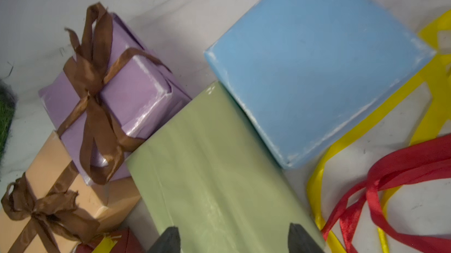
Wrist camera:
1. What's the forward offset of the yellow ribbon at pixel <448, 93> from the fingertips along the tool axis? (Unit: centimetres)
Estimated 12.0 centimetres.
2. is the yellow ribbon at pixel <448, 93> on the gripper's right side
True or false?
True.
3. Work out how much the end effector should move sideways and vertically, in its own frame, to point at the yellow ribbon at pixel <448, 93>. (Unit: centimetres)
Go 21.4 centimetres right and 3.7 centimetres up.
